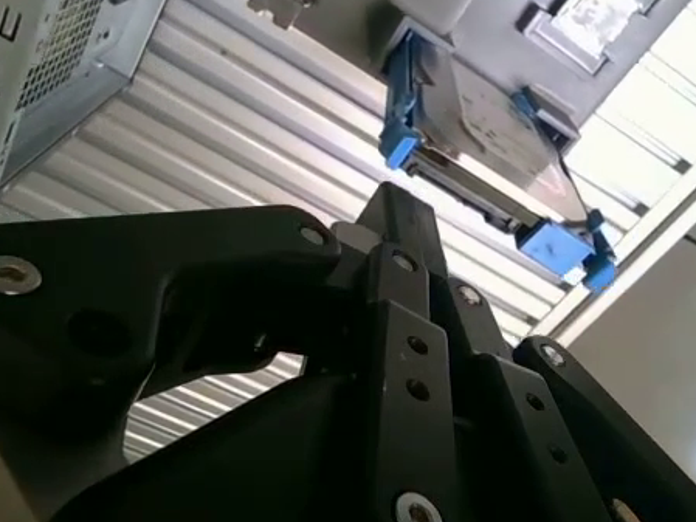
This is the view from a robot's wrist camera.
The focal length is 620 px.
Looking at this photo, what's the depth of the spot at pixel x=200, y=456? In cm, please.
6.8
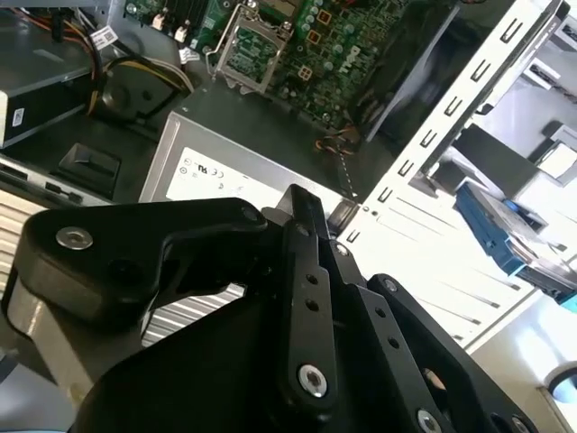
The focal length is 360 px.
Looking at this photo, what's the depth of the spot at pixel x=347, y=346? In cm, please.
8.5
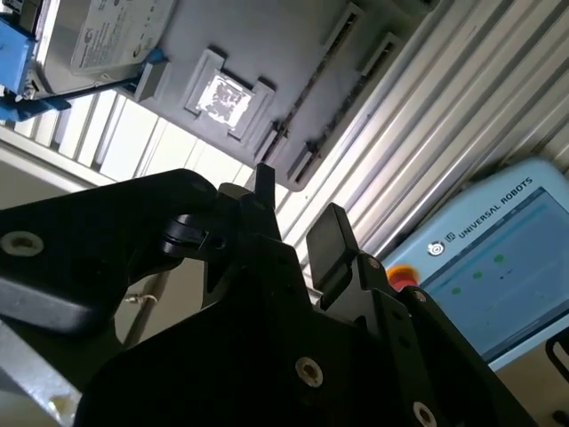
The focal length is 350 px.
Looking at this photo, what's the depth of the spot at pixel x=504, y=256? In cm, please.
35.8
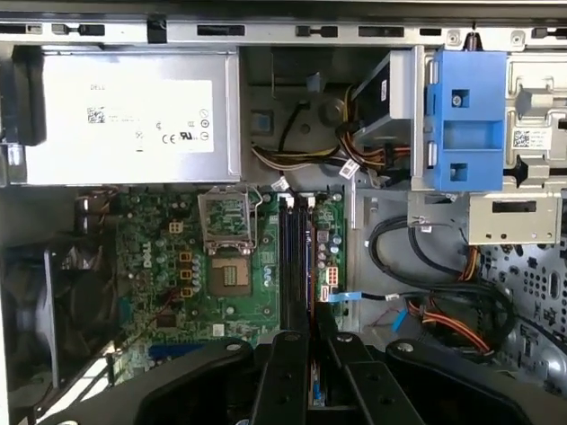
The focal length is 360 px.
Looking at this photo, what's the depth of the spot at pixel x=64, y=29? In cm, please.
19.9
